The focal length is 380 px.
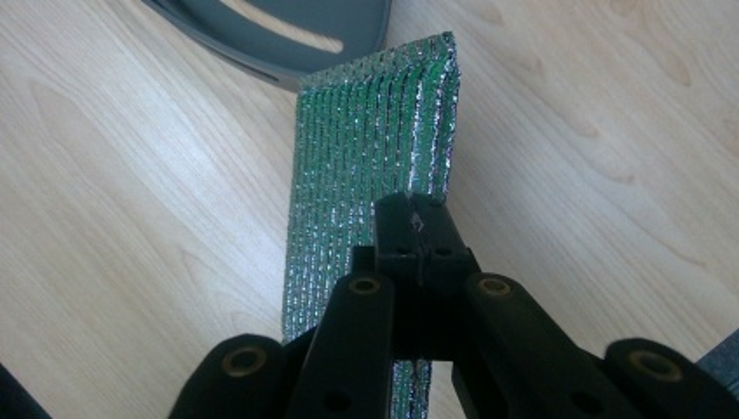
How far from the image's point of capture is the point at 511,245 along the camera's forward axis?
8.63 inches

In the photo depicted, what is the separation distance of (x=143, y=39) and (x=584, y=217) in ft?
0.893

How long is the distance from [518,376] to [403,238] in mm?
40

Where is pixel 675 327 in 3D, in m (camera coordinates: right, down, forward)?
(0.182, 0.070, 0.223)

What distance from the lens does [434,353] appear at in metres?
0.081

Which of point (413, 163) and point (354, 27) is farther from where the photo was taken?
point (354, 27)

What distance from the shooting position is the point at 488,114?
0.705 feet

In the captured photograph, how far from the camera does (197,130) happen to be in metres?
0.216

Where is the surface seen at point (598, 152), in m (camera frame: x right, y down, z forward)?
(0.132, -0.032, 0.216)

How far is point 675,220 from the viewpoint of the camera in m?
0.219

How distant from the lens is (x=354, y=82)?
0.479ft

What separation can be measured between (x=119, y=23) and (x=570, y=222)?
28.2 centimetres

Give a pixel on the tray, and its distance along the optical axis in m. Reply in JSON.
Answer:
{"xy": [288, 35], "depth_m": 0.212}

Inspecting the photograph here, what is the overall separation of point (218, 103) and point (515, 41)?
0.172 m

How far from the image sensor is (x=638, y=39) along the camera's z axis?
21.2 cm

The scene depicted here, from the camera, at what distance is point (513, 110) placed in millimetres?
215
